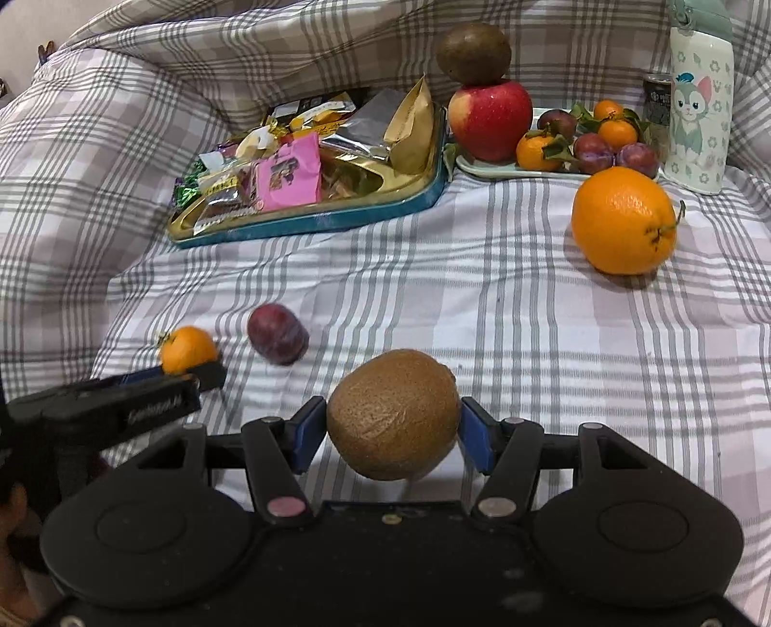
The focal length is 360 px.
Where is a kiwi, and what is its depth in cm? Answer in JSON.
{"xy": [394, 412], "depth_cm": 11.1}
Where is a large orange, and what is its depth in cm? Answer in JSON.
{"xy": [625, 223], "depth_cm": 16.1}
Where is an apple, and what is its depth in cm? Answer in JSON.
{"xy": [488, 118], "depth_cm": 25.3}
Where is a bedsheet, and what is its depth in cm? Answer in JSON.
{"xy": [483, 281], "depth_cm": 22.5}
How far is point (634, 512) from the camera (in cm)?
4.6
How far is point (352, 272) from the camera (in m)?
0.258
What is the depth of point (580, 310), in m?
0.195
